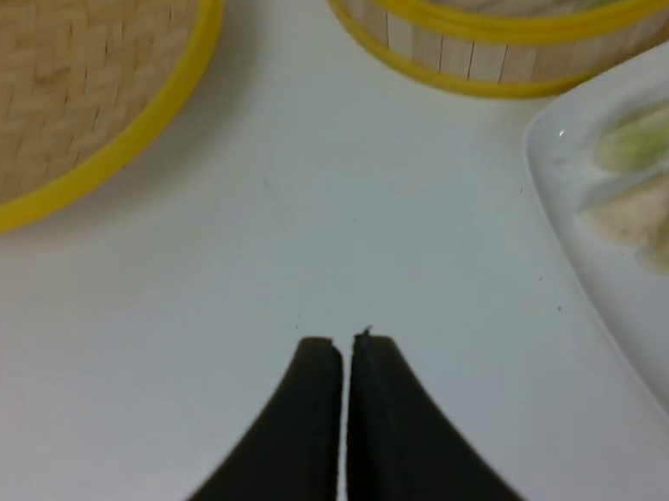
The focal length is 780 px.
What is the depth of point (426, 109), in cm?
47.2
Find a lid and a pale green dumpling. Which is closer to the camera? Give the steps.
Lid: pixel (17, 71), depth ~ 48.4 cm
Pale green dumpling: pixel (656, 129), depth ~ 42.7 cm
Compare the depths: 42.7 < 48.4
Closer: pale green dumpling
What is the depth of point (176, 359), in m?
0.426
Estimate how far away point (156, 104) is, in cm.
38.7
